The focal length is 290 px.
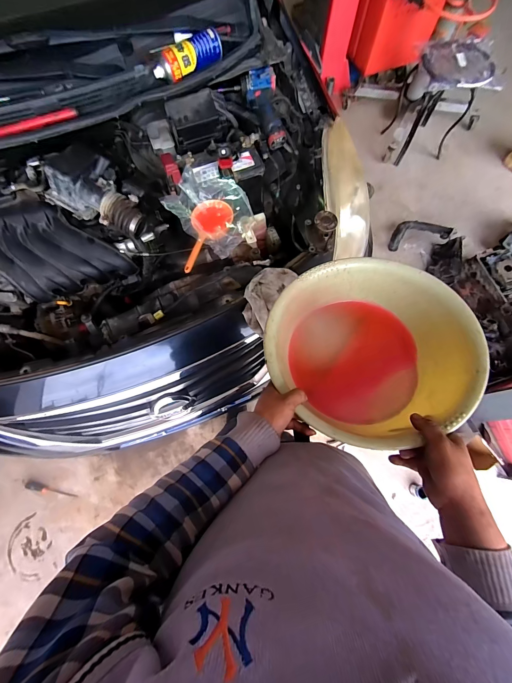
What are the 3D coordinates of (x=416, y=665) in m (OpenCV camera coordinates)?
(0.093, 0.188, 0.167)

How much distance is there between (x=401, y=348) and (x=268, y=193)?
28.81 inches

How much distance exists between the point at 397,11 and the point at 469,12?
361 millimetres

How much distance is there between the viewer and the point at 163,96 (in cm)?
76.4

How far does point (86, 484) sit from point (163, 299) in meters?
1.043

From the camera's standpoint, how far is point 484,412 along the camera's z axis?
3.990ft

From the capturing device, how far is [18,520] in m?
1.300

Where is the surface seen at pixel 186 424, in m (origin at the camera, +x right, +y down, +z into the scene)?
(-0.245, 0.294, 1.025)

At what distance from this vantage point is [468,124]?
1886mm

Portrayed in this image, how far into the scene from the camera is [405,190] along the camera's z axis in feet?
5.613

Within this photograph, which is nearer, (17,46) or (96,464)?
(17,46)

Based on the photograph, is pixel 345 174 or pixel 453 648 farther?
pixel 345 174

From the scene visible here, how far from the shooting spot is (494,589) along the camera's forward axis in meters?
0.324

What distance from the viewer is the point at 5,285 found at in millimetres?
854

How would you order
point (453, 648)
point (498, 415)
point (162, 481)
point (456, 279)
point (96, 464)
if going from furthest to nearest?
point (456, 279), point (96, 464), point (498, 415), point (162, 481), point (453, 648)

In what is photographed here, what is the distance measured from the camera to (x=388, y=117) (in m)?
1.958

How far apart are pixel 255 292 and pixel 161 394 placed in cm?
36.6

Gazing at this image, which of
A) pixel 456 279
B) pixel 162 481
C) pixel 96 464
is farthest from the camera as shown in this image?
pixel 456 279

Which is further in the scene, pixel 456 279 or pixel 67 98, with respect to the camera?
pixel 456 279

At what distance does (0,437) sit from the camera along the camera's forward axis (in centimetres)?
74.8

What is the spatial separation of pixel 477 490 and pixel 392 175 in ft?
6.697

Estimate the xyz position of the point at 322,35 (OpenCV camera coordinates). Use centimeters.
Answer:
(39.5, -181.1, 170.8)

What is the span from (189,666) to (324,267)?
57.3 centimetres
